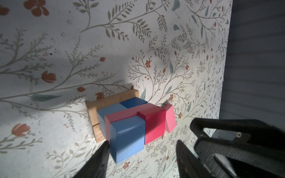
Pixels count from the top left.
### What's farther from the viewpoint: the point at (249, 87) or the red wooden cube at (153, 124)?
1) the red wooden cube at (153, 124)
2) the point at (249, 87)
2

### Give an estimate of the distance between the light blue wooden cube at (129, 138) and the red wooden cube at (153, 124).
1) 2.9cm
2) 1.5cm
1

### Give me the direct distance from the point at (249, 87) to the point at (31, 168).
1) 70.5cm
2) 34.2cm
1

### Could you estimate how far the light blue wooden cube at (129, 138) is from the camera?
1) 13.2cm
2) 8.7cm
2

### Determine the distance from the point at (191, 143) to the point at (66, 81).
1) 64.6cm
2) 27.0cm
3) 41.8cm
3

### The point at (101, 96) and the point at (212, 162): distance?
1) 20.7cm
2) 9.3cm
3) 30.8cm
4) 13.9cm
4

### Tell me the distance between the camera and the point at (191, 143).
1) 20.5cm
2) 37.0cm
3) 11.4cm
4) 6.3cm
2

